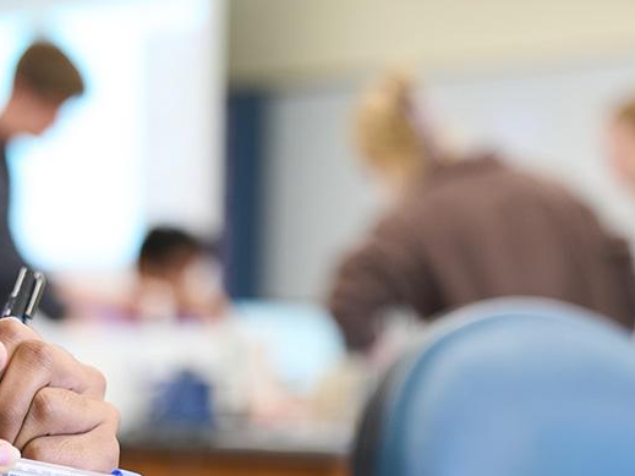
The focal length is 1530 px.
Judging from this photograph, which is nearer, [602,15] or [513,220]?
[513,220]

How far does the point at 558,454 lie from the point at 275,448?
2.27 metres

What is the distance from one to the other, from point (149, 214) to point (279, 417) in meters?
1.92

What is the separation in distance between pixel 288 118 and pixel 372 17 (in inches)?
20.5

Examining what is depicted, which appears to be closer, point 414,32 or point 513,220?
point 513,220

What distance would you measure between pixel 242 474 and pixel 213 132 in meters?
2.42

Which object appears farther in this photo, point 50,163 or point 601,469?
point 50,163

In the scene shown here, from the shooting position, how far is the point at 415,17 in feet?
18.8

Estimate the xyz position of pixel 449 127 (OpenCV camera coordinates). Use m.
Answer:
(0.47, -0.39, 5.53)

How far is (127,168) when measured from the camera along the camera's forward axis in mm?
5656

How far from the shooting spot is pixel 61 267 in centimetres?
551

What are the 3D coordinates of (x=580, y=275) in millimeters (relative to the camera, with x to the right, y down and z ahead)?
(598, 85, 3580)

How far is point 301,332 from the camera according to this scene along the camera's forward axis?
470 centimetres

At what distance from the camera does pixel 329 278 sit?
583 cm

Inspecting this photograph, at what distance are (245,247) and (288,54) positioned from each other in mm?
785

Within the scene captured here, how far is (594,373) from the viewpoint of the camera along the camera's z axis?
120cm

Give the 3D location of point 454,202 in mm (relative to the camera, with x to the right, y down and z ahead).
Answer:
(308, -81, 3510)

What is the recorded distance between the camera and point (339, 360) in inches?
182

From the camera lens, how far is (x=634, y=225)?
5.15 m

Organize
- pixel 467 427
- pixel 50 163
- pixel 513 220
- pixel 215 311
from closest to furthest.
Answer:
pixel 467 427 → pixel 513 220 → pixel 215 311 → pixel 50 163

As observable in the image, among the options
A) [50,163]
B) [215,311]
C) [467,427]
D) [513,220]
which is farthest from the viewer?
[50,163]

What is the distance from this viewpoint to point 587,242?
3569 millimetres

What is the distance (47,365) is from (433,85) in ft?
16.3
